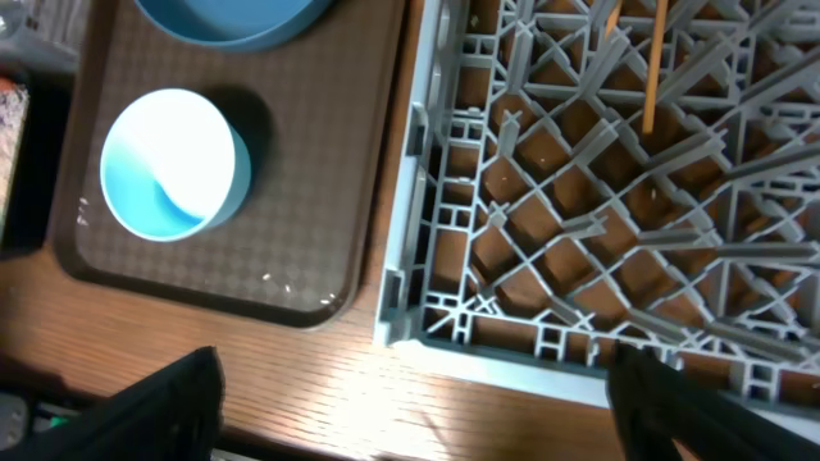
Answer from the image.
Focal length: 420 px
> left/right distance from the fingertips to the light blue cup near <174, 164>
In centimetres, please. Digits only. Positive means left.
+20.7
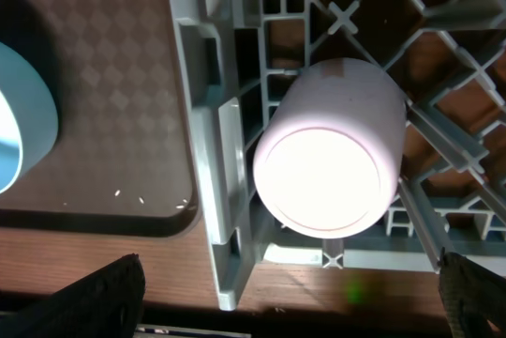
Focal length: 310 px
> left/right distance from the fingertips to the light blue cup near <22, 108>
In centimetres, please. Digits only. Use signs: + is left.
+17.0
